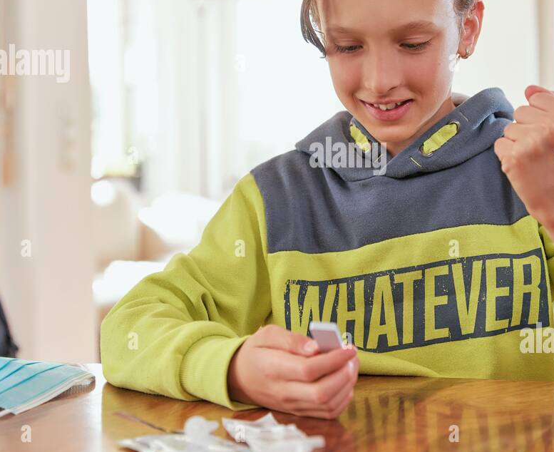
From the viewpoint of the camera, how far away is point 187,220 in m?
6.27

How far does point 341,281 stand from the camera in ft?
4.23

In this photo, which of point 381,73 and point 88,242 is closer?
point 381,73

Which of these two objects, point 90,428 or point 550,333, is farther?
point 550,333

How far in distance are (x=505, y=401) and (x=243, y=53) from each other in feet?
21.8

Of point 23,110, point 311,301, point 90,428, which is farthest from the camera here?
point 23,110

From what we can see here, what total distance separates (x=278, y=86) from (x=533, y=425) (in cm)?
658

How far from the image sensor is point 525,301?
1224 mm

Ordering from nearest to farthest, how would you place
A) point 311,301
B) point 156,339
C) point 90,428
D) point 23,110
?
point 90,428 → point 156,339 → point 311,301 → point 23,110

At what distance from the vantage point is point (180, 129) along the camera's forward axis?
7.42m

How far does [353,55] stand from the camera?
1.20 meters

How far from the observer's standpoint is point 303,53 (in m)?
7.25

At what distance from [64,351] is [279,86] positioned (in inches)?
152

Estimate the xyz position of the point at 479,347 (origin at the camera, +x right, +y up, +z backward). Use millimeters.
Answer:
(248, -149, -1224)

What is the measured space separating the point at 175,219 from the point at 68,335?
96.9 inches

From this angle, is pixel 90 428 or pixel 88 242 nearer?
pixel 90 428

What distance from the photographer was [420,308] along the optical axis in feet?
4.11

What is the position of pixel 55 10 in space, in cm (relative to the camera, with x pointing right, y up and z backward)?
(-81, 79, -371)

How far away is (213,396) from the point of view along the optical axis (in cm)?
97

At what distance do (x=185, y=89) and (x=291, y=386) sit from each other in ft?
22.0

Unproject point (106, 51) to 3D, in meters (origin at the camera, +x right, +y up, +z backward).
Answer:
(-1.15, 1.18, -6.86)

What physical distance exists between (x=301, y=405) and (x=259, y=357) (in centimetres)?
7

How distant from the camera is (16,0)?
144 inches
